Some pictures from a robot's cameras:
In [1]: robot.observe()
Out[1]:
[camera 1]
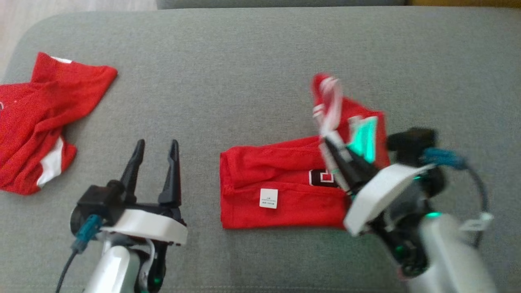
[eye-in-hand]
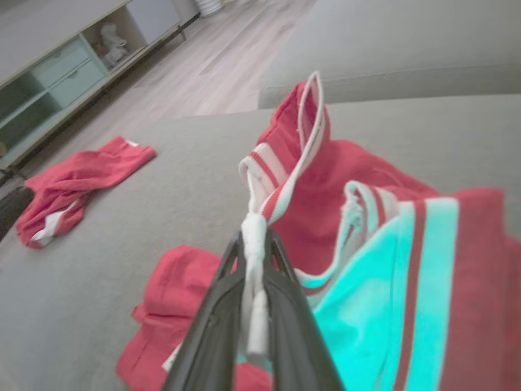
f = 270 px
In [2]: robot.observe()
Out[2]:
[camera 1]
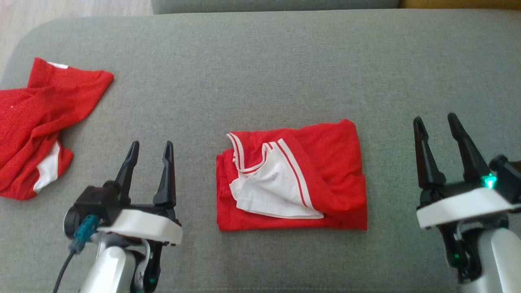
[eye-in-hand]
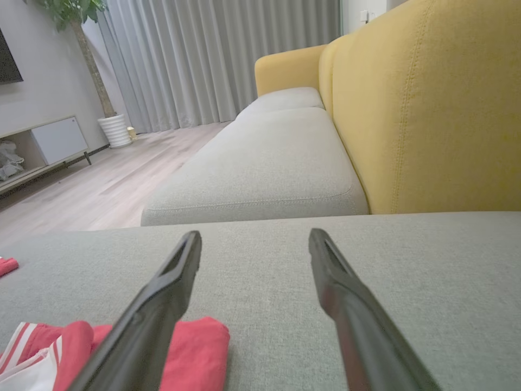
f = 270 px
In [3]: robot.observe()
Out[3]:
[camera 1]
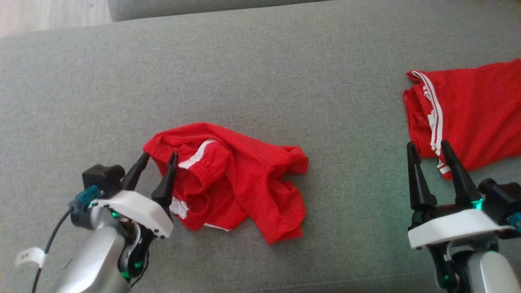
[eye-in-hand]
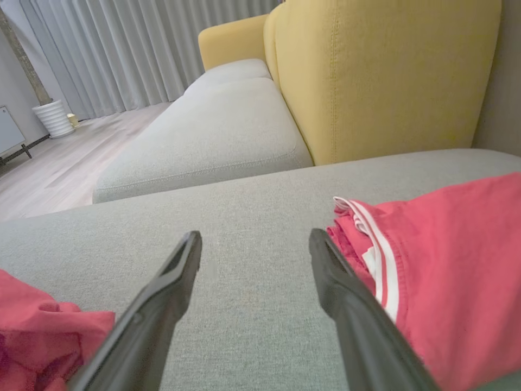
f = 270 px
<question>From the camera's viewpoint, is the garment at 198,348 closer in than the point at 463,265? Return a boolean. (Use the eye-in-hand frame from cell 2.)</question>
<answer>true</answer>
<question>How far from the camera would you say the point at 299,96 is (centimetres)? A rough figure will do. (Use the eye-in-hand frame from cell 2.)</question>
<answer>From where the picture was taken, the point at 299,96 is about 208 cm away.</answer>
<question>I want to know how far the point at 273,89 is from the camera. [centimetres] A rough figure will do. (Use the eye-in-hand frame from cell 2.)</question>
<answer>The distance from the camera to the point at 273,89 comes out to 280 cm.</answer>
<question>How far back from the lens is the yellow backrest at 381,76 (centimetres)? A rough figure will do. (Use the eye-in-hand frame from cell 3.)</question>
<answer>The distance between the lens and the yellow backrest at 381,76 is 48 cm.</answer>
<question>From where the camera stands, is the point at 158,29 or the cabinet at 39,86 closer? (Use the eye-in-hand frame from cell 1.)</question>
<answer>For the point at 158,29 versus the cabinet at 39,86, closer to the camera is the cabinet at 39,86.</answer>
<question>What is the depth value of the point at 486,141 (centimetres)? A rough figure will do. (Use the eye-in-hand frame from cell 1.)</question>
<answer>Along the camera's viewing axis, the point at 486,141 is 25 cm out.</answer>
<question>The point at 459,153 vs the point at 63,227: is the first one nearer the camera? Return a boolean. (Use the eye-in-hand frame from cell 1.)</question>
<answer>true</answer>
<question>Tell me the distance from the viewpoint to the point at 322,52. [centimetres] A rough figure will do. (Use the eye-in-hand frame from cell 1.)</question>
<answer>The camera sees the point at 322,52 at a depth of 56 cm.</answer>
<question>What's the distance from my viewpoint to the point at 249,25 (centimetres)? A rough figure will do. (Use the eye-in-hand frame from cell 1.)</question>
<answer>The point at 249,25 is at a depth of 227 cm.</answer>
